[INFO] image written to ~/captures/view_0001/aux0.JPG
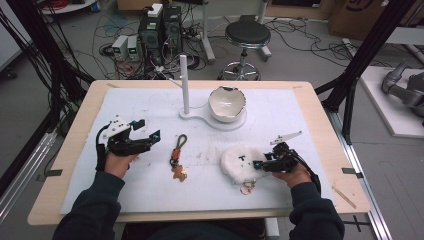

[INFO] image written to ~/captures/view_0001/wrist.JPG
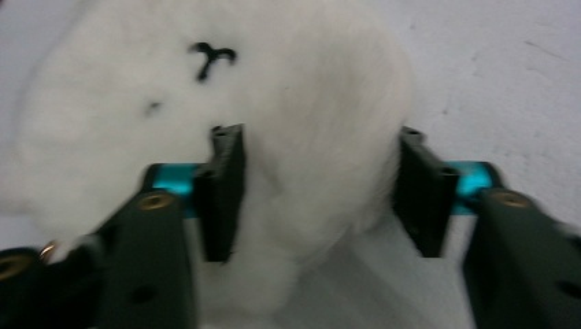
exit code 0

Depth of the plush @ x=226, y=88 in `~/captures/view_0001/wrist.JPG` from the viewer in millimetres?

133 millimeters.

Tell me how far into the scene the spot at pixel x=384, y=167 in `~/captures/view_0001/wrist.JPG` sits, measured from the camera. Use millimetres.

96 millimeters.

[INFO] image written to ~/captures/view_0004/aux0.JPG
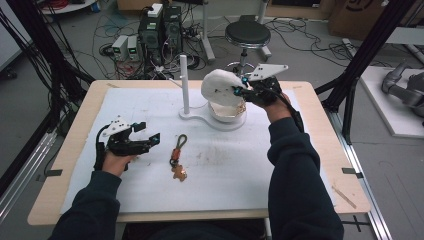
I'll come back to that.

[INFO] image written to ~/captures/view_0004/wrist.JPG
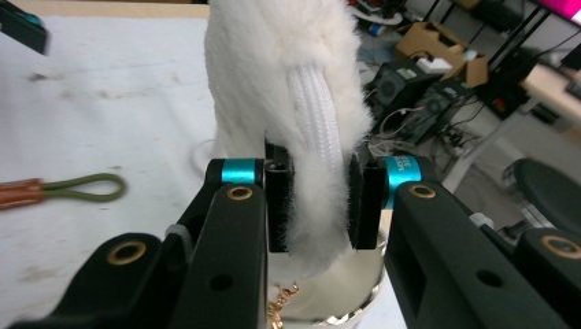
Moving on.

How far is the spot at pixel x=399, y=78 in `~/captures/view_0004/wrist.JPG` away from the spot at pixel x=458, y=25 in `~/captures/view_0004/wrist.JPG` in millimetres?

1674 millimeters.

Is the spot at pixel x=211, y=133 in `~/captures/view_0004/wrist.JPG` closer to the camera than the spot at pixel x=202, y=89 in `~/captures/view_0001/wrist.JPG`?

Nope.

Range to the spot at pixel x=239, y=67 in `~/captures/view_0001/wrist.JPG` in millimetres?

133 millimeters.

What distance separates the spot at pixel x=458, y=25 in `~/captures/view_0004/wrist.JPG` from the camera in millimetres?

2559 millimeters.

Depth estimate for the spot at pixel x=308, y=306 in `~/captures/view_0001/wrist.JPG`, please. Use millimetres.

103 millimeters.

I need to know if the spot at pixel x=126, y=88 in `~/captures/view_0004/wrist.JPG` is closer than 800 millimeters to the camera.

Yep.

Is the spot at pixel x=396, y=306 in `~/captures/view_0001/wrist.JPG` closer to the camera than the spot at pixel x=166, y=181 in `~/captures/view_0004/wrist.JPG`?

Yep.

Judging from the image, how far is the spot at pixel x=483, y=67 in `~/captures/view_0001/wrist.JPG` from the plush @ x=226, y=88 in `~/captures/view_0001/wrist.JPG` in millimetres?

104 millimeters.

